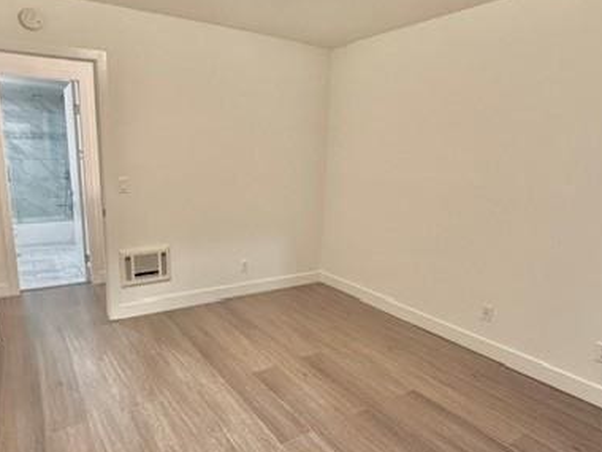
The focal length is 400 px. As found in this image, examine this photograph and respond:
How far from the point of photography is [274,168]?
387 centimetres

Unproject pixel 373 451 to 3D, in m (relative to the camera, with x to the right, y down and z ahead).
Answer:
(0.33, 1.06, 1.89)

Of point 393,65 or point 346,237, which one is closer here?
point 393,65

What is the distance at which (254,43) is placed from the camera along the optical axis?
11.6 feet

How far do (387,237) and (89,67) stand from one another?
10.6 feet

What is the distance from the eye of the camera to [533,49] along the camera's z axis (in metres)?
2.55

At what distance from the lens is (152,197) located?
10.5 feet

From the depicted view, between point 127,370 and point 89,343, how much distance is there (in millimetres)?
530

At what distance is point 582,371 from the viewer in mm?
2427

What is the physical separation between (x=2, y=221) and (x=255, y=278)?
2.37 m

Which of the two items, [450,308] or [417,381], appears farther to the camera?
[450,308]

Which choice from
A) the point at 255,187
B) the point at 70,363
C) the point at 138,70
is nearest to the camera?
the point at 70,363

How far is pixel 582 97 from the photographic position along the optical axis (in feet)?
7.72

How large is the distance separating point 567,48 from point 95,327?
363cm

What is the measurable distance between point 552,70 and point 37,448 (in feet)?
11.0

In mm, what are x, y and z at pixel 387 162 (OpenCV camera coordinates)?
(725, -539, 3545)

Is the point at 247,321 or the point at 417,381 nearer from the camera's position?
the point at 417,381

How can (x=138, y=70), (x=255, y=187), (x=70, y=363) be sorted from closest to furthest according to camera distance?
(x=70, y=363) → (x=138, y=70) → (x=255, y=187)

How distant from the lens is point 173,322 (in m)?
3.16

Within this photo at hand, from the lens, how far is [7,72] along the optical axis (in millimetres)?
3320

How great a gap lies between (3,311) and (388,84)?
12.5ft

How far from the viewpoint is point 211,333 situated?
2998mm

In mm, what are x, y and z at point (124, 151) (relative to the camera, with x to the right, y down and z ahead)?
(-1377, -570, 3008)
